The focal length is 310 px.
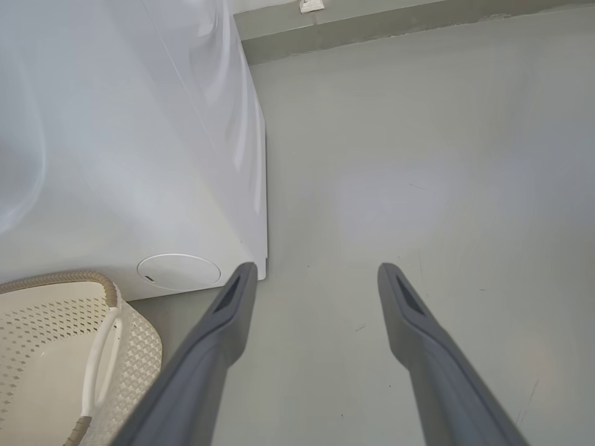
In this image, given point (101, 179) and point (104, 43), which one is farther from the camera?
point (101, 179)

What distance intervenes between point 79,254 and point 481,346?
48.4 centimetres

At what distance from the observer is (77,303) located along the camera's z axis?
407 millimetres

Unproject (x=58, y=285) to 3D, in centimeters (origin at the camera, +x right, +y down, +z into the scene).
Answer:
(-29.8, 7.9, 38.1)

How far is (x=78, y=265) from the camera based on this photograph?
14.78 inches

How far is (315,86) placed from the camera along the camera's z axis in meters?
0.778

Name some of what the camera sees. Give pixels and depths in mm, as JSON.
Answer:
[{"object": "round cover", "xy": [179, 272], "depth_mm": 408}]

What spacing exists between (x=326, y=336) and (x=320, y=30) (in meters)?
0.810

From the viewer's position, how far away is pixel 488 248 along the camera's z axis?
0.416 meters

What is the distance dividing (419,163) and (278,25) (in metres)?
0.604

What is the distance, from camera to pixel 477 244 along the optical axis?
0.422 metres

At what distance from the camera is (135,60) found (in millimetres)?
199

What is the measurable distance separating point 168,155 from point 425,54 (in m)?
0.796

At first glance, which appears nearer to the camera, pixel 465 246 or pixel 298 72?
pixel 465 246

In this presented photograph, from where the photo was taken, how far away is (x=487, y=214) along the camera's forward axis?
44.9 cm

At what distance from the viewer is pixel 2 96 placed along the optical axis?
0.730ft

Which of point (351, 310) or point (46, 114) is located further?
point (351, 310)

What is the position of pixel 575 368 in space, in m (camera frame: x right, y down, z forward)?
(0.303, 0.159, 0.308)
